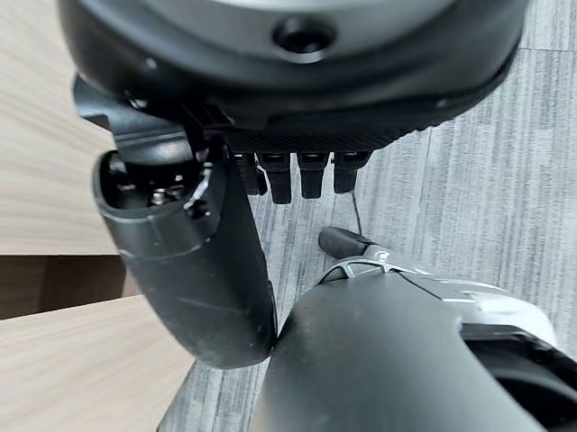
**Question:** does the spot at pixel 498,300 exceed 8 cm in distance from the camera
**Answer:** Yes.

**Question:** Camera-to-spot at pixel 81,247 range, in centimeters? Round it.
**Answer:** 38 cm.

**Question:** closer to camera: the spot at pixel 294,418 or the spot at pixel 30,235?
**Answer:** The spot at pixel 294,418.

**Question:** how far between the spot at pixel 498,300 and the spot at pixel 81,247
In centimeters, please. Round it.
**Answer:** 46 cm.

